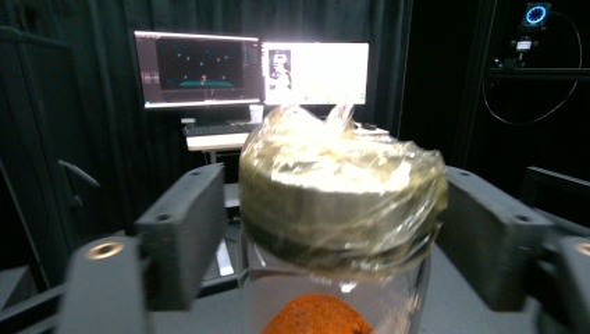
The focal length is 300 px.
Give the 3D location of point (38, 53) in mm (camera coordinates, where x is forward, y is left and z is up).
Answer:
(1152, 984, 438)

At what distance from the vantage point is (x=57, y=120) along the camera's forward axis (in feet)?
4.15

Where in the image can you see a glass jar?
[334,209]

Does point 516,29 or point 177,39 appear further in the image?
point 177,39

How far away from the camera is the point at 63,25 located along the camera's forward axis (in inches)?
60.59

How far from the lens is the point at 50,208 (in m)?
1.17

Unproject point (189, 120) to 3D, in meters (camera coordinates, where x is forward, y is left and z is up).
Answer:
(1.775, 0.615, 0.279)

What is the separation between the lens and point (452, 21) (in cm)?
117.9

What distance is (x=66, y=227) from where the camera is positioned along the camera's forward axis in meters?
1.23

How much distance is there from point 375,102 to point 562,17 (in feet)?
3.95

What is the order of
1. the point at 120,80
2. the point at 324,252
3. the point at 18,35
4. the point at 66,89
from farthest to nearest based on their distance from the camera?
the point at 120,80 > the point at 66,89 > the point at 18,35 > the point at 324,252

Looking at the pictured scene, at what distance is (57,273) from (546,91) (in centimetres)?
199.9

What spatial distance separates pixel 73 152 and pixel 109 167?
39.0 centimetres

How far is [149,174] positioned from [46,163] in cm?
74.9

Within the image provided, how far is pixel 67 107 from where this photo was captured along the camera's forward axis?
1398 millimetres

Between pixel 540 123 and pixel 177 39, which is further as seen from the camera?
pixel 177 39

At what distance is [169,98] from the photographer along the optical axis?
1643mm

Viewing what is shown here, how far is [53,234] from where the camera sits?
1186mm
